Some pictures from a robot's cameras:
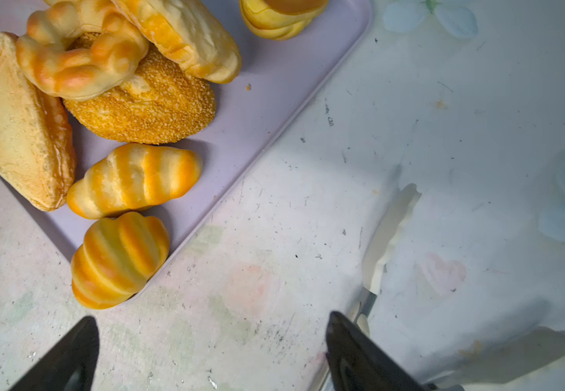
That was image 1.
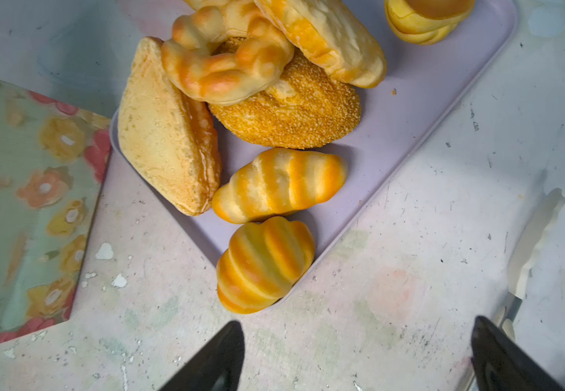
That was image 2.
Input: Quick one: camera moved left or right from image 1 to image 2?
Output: Left.
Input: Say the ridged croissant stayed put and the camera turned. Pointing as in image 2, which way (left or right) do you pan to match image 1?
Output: Right.
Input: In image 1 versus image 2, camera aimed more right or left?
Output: Right.
